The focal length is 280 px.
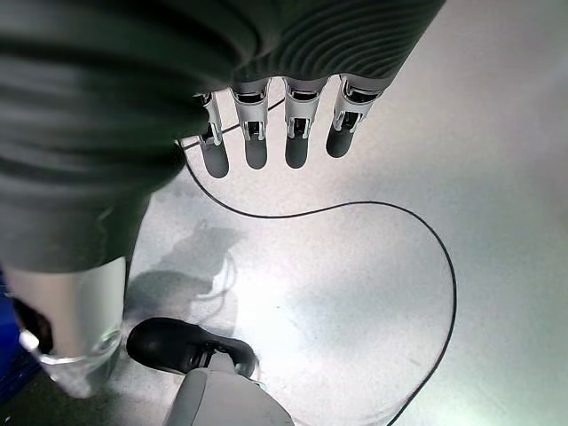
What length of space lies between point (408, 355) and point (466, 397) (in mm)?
138

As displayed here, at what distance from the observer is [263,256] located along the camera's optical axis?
53.6 cm

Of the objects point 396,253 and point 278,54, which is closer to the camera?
point 278,54

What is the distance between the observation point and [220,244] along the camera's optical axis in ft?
1.74

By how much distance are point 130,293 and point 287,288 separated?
0.906ft

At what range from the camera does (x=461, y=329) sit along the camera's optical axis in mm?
545

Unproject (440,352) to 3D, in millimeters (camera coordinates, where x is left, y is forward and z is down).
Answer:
(-321, 532, 242)

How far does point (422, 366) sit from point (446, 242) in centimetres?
24.8

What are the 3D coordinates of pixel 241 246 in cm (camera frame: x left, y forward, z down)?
(5.5, 53.5, 4.0)

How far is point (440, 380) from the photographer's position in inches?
20.65

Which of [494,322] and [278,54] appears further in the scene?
[494,322]

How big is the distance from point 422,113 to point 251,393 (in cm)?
67.3

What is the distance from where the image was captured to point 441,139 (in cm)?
63.5

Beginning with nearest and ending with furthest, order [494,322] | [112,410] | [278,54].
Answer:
[278,54] → [112,410] → [494,322]

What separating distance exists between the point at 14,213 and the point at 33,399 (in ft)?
1.91

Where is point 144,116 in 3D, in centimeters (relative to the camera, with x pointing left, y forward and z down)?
(2.1, 4.7, -1.8)

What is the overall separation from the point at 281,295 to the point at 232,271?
4.07 inches

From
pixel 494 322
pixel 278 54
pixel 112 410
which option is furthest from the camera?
pixel 494 322

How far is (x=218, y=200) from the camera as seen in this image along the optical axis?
1.798 ft

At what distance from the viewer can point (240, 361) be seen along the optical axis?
0.45 meters

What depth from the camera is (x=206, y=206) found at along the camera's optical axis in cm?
54.3

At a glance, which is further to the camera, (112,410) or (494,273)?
(494,273)

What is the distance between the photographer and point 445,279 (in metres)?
0.56
